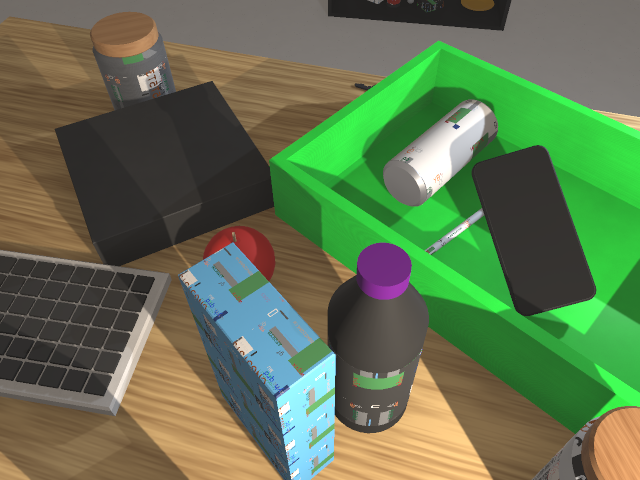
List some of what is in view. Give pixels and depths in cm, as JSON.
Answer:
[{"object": "bottle", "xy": [376, 339], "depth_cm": 32.3}, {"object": "box", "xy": [265, 362], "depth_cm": 27.8}]

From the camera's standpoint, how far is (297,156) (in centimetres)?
51.5

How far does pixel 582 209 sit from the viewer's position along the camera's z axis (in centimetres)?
55.7

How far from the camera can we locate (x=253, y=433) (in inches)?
15.99

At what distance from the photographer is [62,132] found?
582 millimetres

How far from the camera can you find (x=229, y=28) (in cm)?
236.2

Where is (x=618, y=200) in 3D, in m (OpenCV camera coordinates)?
(0.301, -0.040, 0.564)

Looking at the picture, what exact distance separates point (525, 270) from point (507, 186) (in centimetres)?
7.5

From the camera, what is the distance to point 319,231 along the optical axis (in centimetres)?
51.6

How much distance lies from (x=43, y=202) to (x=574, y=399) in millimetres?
523

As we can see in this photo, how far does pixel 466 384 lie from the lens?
0.45 m

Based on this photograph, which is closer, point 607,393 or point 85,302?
point 607,393

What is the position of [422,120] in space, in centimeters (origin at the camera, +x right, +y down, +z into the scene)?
(11.9, -13.8, 64.6)

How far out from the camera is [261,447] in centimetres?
41.1

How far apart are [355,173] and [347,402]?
0.27 metres

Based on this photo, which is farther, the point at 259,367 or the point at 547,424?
the point at 547,424

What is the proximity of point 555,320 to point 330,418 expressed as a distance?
0.24 m

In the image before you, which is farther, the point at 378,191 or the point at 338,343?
the point at 378,191
